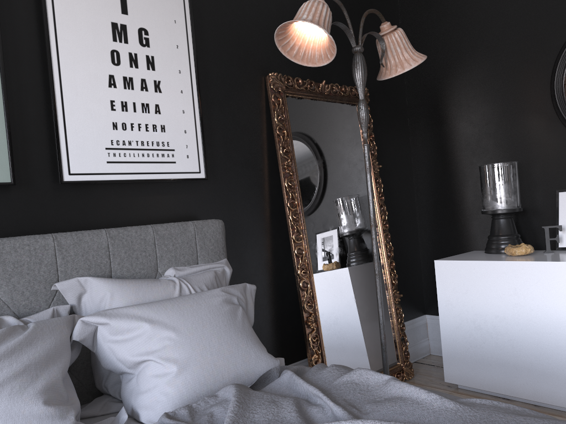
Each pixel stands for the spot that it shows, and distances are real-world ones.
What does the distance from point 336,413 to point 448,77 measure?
3.18m

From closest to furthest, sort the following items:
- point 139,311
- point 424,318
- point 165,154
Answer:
point 139,311 → point 165,154 → point 424,318

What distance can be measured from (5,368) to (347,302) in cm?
222

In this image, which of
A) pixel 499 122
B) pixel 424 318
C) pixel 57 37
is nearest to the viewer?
pixel 57 37

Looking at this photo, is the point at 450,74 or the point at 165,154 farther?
the point at 450,74

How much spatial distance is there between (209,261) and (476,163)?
230 centimetres

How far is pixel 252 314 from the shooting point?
2325mm

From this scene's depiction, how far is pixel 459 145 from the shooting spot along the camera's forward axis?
3836 mm

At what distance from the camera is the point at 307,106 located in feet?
10.8

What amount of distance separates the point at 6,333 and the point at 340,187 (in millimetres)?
2307

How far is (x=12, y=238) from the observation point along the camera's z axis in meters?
2.00

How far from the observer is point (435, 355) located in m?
4.09

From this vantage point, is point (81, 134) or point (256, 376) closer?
point (256, 376)

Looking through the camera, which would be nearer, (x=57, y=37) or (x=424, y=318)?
(x=57, y=37)

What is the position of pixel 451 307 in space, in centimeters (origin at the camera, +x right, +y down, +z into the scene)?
(113, 57, 327)

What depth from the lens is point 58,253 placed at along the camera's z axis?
2086 mm

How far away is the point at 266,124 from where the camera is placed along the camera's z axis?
3.11 m

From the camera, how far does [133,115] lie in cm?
246

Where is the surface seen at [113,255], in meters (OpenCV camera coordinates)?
(-0.78, 0.15, 2.24)

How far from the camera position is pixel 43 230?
2206mm

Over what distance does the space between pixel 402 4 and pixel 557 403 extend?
10.5ft

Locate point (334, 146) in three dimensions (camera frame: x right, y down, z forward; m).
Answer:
(0.36, -0.53, 3.43)

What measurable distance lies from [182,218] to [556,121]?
101 inches
